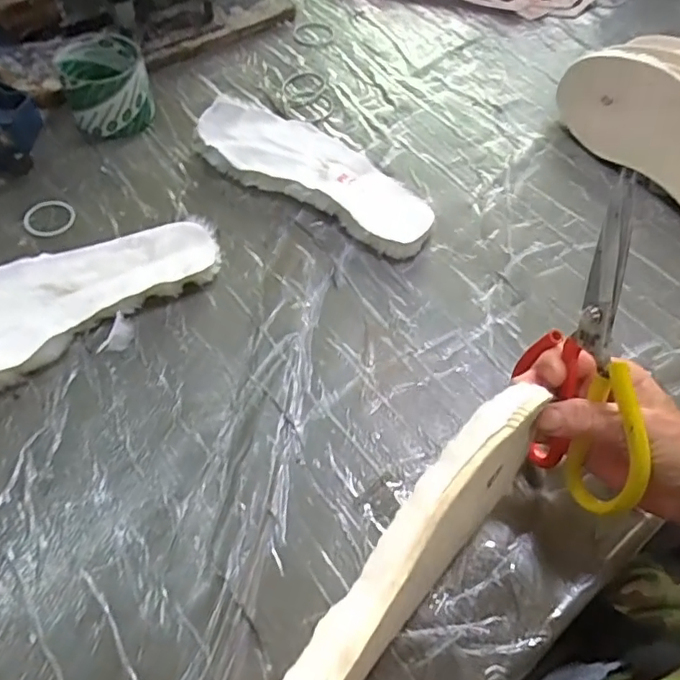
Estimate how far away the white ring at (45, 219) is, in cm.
49.2
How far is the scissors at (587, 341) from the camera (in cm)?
31.7
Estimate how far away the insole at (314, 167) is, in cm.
52.4
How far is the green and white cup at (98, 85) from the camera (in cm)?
55.4
